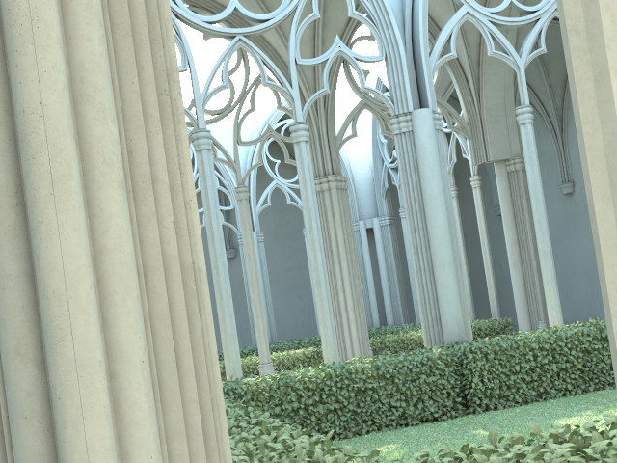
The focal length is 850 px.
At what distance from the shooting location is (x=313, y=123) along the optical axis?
16095mm

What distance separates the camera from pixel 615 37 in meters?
2.62

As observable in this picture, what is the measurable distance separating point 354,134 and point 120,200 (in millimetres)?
14540

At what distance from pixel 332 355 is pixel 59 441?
30.1 feet

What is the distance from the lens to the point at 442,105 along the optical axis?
16987 mm

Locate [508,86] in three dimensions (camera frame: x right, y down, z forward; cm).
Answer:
(397, -287, 1695)

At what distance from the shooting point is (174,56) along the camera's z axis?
7.70 ft

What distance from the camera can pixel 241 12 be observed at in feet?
36.8

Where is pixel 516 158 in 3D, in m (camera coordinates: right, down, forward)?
(4.11, -1.44, 16.84)

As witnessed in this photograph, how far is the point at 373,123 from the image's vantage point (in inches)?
961

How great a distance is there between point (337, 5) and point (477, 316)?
15965 millimetres

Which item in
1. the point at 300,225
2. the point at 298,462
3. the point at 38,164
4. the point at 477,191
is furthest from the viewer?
the point at 300,225

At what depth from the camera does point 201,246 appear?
2.30 meters

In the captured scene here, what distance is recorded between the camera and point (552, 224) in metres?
23.6

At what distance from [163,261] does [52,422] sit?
18.8 inches

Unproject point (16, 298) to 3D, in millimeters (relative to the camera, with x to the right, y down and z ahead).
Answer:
(-663, 154, 1976)

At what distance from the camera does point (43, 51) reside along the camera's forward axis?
198cm

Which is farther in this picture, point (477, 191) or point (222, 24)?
point (477, 191)

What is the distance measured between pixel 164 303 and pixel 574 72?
4.77 ft

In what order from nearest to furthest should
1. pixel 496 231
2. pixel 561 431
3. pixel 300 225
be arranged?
pixel 561 431 < pixel 496 231 < pixel 300 225

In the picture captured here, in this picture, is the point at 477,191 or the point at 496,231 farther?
the point at 496,231

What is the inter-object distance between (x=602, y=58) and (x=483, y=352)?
816cm

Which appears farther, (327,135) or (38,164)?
(327,135)
